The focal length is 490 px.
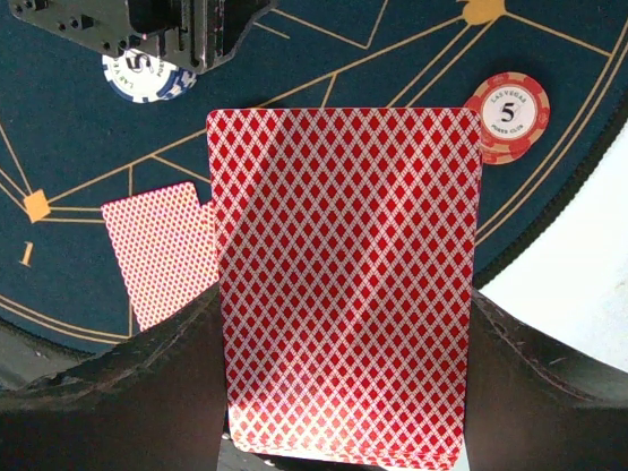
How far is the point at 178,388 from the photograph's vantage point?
0.095 metres

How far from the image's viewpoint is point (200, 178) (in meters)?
0.290

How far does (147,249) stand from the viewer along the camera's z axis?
0.304 meters

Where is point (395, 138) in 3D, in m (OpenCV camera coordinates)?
(0.018, -0.022, 0.107)

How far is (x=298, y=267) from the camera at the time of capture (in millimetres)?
118

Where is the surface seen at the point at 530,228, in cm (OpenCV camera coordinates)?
(11.8, -0.4, 25.8)

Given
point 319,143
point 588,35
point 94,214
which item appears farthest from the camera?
point 94,214

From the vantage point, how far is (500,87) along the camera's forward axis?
0.240m

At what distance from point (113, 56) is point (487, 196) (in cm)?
19.0

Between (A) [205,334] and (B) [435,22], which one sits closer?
(A) [205,334]

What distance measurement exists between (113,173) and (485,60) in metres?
0.223

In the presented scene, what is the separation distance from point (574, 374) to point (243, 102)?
0.784 ft

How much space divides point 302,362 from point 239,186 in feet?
0.153

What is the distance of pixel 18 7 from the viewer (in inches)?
6.99

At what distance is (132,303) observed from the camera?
1.025 feet

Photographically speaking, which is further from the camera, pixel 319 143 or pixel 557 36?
pixel 557 36

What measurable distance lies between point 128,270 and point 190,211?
5.7 cm

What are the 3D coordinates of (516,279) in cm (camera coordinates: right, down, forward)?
(11.4, 2.5, 26.7)

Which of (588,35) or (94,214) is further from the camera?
(94,214)

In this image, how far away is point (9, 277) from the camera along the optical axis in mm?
327

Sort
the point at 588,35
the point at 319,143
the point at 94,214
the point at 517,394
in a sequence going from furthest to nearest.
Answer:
1. the point at 94,214
2. the point at 588,35
3. the point at 319,143
4. the point at 517,394

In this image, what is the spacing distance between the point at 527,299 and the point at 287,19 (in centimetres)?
20.4

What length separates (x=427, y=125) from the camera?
0.105 m
